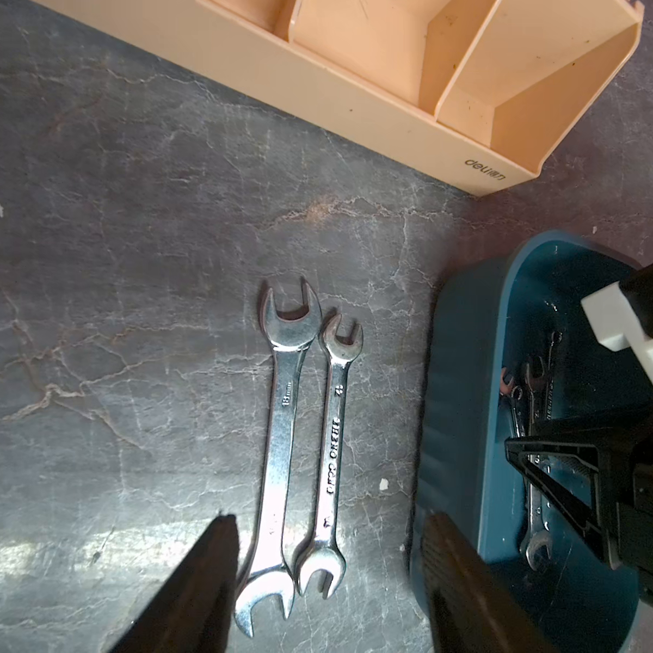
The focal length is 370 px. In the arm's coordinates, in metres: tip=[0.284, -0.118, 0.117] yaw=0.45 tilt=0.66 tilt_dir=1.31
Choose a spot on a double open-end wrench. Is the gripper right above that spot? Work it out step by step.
Double open-end wrench: pixel (321, 556)
Going straight down, the gripper lands at: (237, 429)
Error right in the picture: about 0.047 m
Error up in the picture: about -0.073 m
Picture right, in the arm's axes = (cos(yaw), sin(yaw)) = (cos(0.45), sin(0.45)) = (0.900, 0.435)
Picture up, in the arm's axes = (-sin(yaw), cos(yaw)) = (-0.435, 0.900)
Move = error right * picture right + error up * picture up = 0.047 * (0.900, 0.435) + (-0.073) * (-0.435, 0.900) = (0.074, -0.045) m
Target = tip + move = (0.284, -0.118) + (0.074, -0.045) = (0.358, -0.163) m
Distance to move = sqrt(0.074^2 + (-0.045)^2) = 0.087 m
Lined up (within 0.02 m)? 0.087 >= 0.02, so no
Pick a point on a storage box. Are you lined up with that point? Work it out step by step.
Storage box: pixel (484, 60)
Going straight down, the gripper lands at: (237, 429)
Error right in the picture: about 0.139 m
Error up in the picture: about 0.200 m
Picture right, in the arm's axes = (cos(yaw), sin(yaw)) = (cos(0.45), sin(0.45)) = (0.900, 0.435)
Picture up, in the arm's axes = (-sin(yaw), cos(yaw)) = (-0.435, 0.900)
Move = error right * picture right + error up * picture up = 0.139 * (0.900, 0.435) + 0.200 * (-0.435, 0.900) = (0.038, 0.240) m
Target = tip + move = (0.284, -0.118) + (0.038, 0.240) = (0.322, 0.122) m
Distance to move = sqrt(0.038^2 + 0.240^2) = 0.243 m
Lined up (within 0.02 m)? 0.243 >= 0.02, so no
